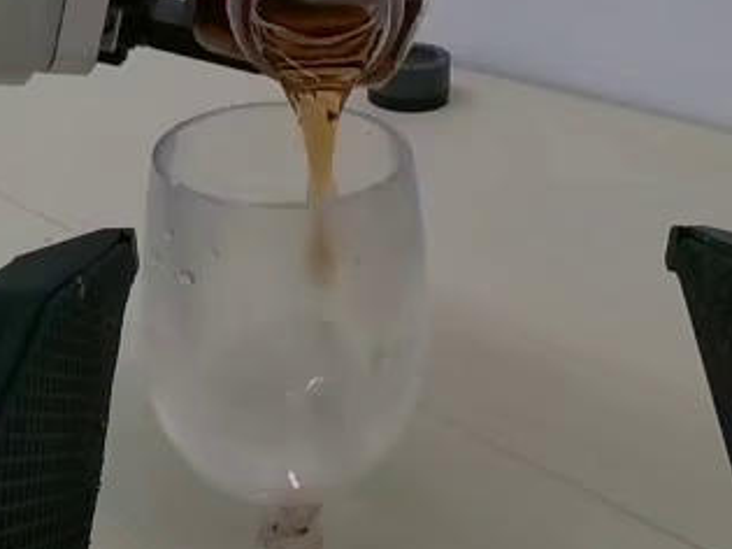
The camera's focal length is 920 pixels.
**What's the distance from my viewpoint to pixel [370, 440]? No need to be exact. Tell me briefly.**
Looking through the camera, pixel [370, 440] is about 9 inches away.

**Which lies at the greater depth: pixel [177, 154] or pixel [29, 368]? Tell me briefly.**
In this photo, of pixel [177, 154] and pixel [29, 368], the more distant one is pixel [177, 154].

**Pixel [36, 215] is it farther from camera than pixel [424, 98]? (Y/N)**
N

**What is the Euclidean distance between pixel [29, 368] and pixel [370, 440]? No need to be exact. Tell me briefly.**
In the real scene, pixel [29, 368] and pixel [370, 440] are separated by 7 inches, point to point.

